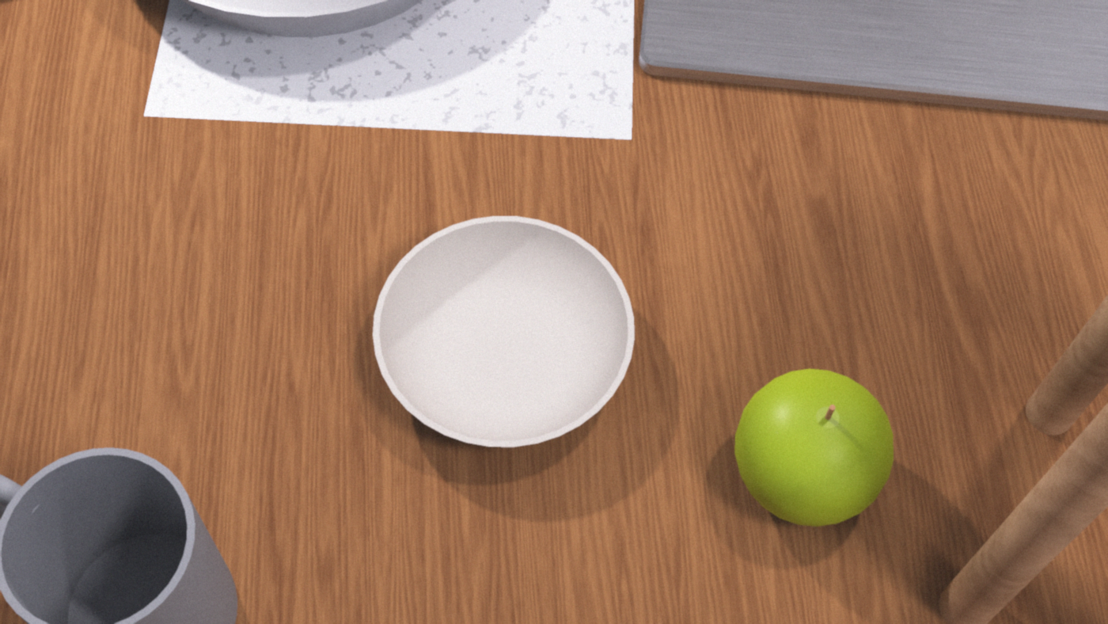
### How far back from the lens is the bowl near x=503, y=331 in centimeters? Answer in a sentence.
I'd estimate 68.9 centimetres.

### What's the z-distance of pixel x=1016, y=487 from the camera in centimeters? Tell me briefly.
Roughly 66.1 centimetres.

### What's the z-distance of pixel x=559, y=381 from the camera in centimeters? Tell me briefly.
67.7 centimetres from the camera.

### Find the distance between pixel x=179, y=322 and pixel x=130, y=430. I need it in centimeters. Tell me briefly.
About 6.0 centimetres.

### Depth estimate for pixel x=547, y=279, please. I need it in centimeters. Tell me briefly.
Around 69.8 centimetres.

### Please tell me the depth of pixel x=179, y=322 as seen from the camera. I need it in centimeters. Tell me briefly.
69.1 centimetres from the camera.

### Measure the straight-line distance from pixel x=559, y=381 to the bowl near x=503, y=331. I need it in centimeters. Tell me briefly.
~3.8 centimetres

### Where along the depth axis is pixel x=324, y=436, counting from the camera in centimeters? Tell me briefly.
Maybe 66.4 centimetres.

